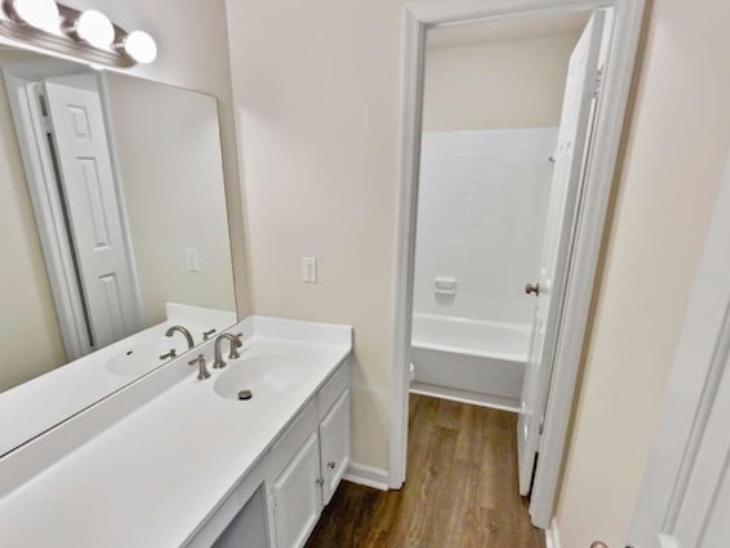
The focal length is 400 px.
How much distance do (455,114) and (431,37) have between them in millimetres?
527

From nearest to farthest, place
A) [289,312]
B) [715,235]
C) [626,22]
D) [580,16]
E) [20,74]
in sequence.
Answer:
[715,235] < [20,74] < [626,22] < [289,312] < [580,16]

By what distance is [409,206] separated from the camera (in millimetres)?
1637

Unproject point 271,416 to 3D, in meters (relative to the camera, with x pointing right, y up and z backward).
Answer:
(-0.31, -0.47, -1.28)

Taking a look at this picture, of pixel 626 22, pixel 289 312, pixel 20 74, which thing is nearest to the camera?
pixel 20 74

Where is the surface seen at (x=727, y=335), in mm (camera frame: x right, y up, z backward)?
(415, -74, -494)

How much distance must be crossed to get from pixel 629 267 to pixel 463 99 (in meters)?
2.18

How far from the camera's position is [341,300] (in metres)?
1.83

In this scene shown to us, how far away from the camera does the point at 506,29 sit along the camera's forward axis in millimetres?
2628

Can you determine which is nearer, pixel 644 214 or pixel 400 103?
pixel 644 214

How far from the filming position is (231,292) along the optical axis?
1826 mm

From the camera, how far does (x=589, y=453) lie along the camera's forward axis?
4.41 ft

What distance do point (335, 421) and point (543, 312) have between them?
1.04 meters

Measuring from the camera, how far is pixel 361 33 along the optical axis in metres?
1.54

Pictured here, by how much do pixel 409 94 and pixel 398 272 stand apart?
2.19 ft

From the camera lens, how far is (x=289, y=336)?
6.34ft

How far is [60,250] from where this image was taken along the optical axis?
1.05 metres

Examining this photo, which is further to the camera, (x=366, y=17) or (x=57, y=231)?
(x=366, y=17)

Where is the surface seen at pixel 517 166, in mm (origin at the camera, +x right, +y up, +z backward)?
(1055, 745, -3006)

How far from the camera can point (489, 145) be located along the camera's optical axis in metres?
3.03

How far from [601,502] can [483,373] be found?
1.58m

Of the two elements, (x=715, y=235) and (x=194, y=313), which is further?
(x=194, y=313)

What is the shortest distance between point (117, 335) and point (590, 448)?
1581 millimetres
